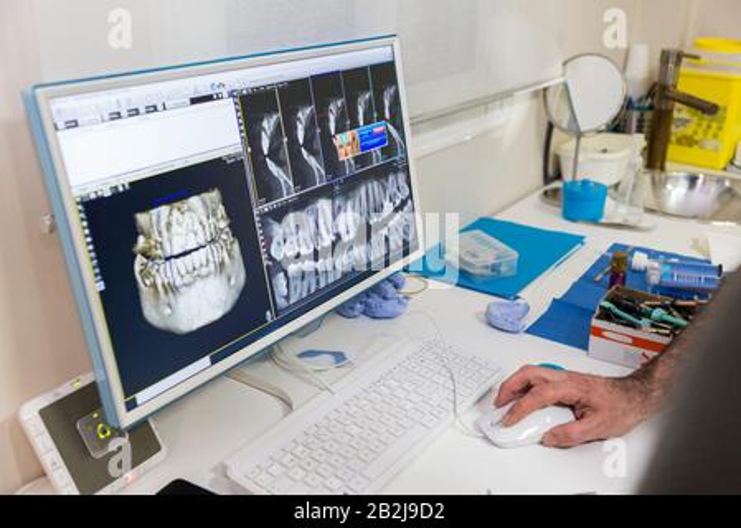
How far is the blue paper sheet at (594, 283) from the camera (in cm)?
126.8
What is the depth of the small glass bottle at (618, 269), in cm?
135.0
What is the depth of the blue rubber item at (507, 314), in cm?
121.2
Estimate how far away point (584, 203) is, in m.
1.735
